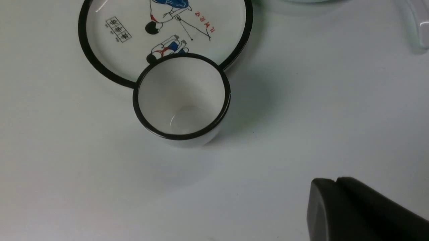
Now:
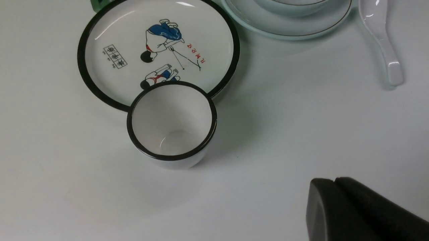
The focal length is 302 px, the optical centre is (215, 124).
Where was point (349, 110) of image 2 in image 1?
[375, 78]
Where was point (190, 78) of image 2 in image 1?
[200, 49]
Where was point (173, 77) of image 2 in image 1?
[181, 49]
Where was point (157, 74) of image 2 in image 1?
[163, 46]
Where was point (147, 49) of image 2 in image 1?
[152, 20]
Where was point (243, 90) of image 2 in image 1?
[258, 61]
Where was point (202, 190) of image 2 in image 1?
[216, 169]
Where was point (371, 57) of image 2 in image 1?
[399, 17]
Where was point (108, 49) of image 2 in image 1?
[110, 22]
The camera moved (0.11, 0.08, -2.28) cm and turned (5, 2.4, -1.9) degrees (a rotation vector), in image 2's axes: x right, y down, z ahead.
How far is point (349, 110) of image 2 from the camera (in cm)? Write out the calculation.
Match in image 1: (375, 78)
Lens distortion: small
Corrected for the turn = (375, 78) rotated by (-5, -2.4, 1.9) degrees = (359, 110)
Parallax in x = 359 - 349 = 10 px
Pixels from centre = 359 - 215 = 144 px
Depth = (focal length * move right - pixels from centre * move ahead) / parallax = (302 * 0.11 - 144 * (-2.28)) / 10 = (33.22 - (-328.32)) / 10 = 361.54 / 10 = 36.2 cm
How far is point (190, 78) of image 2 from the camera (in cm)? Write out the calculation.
Match in image 1: (200, 49)
Lens distortion: small
Corrected for the turn = (200, 49) rotated by (-5, -2.4, 1.9) degrees = (190, 76)
Parallax in y = 76 - 78 = -2 px, too small to triangulate
Estimated depth ~ 36.1 cm
